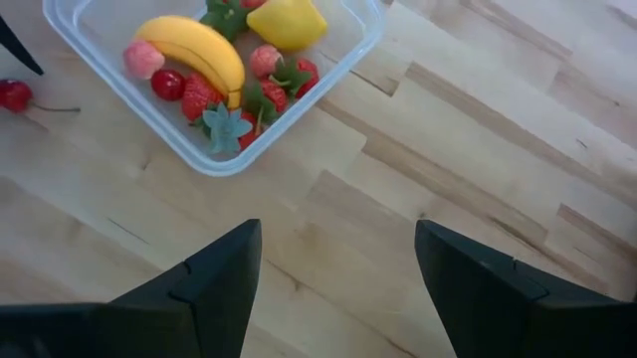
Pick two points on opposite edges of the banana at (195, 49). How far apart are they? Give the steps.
Actual size ≈ 8.2 cm
Opposite edges: (154, 18), (243, 85)
Apparent size = sqrt((243 - 154)^2 + (85 - 18)^2) = 111 px
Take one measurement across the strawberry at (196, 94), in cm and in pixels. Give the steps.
Actual size ≈ 2.6 cm
Opposite edges: (181, 105), (210, 85)
Apparent size = sqrt((210 - 181)^2 + (105 - 85)^2) = 35 px
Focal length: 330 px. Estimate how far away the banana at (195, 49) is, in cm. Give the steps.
Depth = focal length * actual size / apparent size = 330 * 8.2 / 111 = 24.4 cm
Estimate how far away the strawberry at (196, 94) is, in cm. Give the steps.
Depth = focal length * actual size / apparent size = 330 * 2.6 / 35 = 24.5 cm
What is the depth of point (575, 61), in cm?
31.9
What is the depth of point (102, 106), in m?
0.26
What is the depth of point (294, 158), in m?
0.27
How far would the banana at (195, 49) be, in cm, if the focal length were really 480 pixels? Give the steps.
Depth = focal length * actual size / apparent size = 480 * 8.2 / 111 = 35.5 cm
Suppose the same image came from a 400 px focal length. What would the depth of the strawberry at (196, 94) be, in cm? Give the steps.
Depth = focal length * actual size / apparent size = 400 * 2.6 / 35 = 29.7 cm
